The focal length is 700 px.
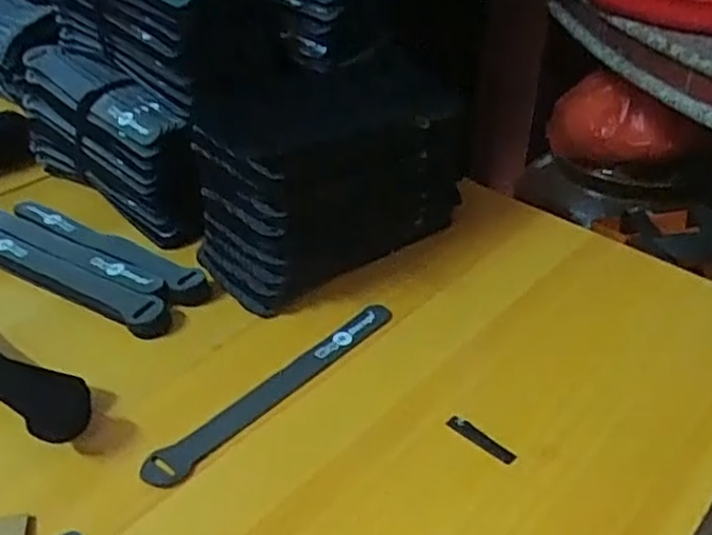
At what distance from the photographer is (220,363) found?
470mm

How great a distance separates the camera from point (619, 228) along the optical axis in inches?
38.89

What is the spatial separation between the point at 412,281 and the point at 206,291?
0.516 feet

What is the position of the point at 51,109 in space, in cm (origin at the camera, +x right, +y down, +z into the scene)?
(-25.9, -13.5, 59.9)

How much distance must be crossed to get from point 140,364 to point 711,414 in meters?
0.377

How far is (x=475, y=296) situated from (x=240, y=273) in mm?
177

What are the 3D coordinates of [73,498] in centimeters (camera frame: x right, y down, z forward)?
(-15.3, 12.5, 38.1)

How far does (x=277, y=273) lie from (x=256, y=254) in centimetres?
2.0

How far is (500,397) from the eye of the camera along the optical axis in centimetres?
44.9

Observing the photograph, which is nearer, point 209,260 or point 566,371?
point 566,371

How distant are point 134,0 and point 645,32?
561 mm

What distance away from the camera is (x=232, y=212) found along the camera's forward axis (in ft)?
1.546

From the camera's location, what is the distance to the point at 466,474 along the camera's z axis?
1.320ft

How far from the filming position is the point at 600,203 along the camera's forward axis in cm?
104.8

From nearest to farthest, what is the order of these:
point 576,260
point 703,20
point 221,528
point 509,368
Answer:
point 221,528 < point 509,368 < point 576,260 < point 703,20

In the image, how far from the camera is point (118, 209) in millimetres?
581

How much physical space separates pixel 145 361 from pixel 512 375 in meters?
0.248

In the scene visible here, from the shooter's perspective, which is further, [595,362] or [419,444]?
[595,362]

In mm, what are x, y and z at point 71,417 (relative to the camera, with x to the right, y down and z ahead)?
(-161, 85, 398)

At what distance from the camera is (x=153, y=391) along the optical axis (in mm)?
469

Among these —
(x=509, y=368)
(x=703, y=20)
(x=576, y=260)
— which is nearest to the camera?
(x=509, y=368)

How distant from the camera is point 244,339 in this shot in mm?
484

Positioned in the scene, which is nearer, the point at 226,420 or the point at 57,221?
the point at 226,420
